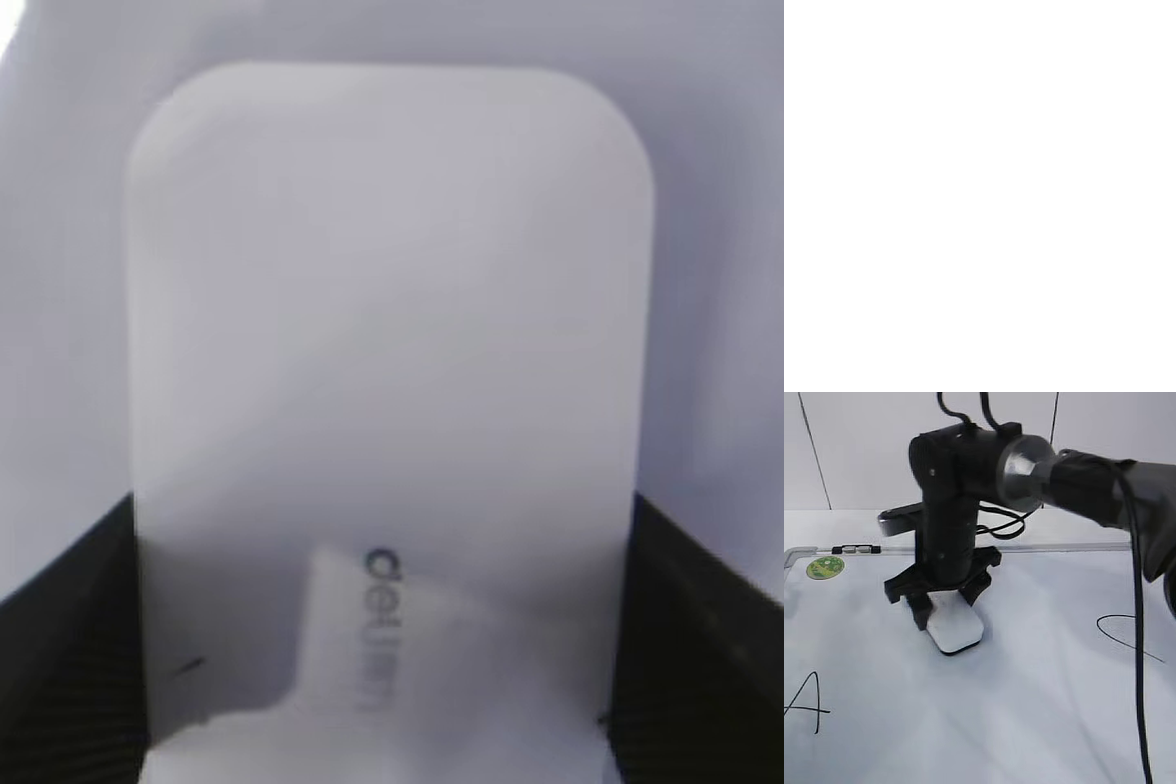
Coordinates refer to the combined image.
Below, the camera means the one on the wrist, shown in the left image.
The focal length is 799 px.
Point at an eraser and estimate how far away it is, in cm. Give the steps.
Pixel: (382, 328)
Edges: (132, 424), (638, 424)
Apparent span = 638 − 132 = 506 px
True span ≈ 6.1 cm
Distance = focal length × true span ÷ apparent span = 799 × 6.1 ÷ 506 = 9.6 cm
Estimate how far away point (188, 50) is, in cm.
10.8
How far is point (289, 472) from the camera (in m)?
0.10
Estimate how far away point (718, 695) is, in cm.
7.7
